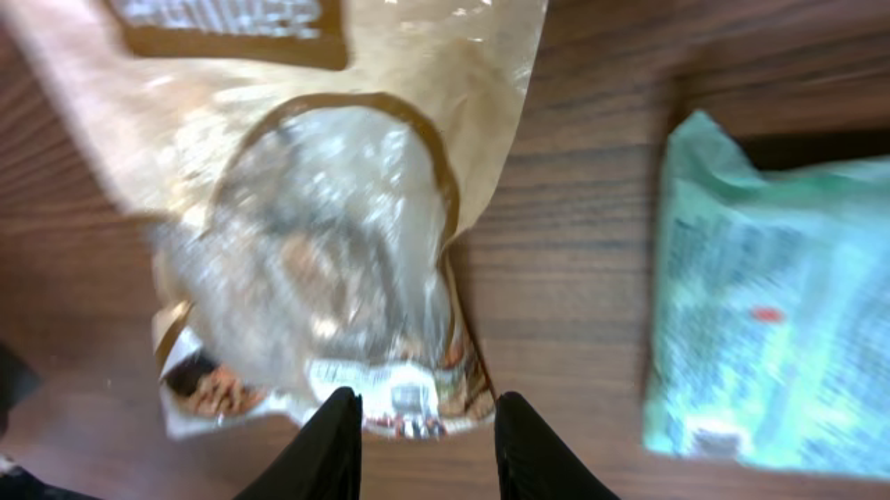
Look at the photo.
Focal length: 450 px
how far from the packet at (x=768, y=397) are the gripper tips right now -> Close to 9.5cm.
